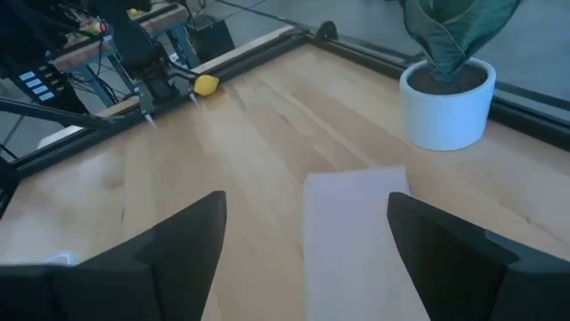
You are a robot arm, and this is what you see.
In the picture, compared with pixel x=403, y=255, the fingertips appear higher.
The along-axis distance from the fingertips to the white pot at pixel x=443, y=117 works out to 21 centimeters.
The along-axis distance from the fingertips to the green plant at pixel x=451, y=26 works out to 18 centimeters.
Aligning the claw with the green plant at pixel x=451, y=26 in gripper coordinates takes 13 centimeters to the right and 8 centimeters up.
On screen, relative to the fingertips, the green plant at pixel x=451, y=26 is higher.
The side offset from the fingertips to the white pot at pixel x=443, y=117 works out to 16 centimeters to the right.
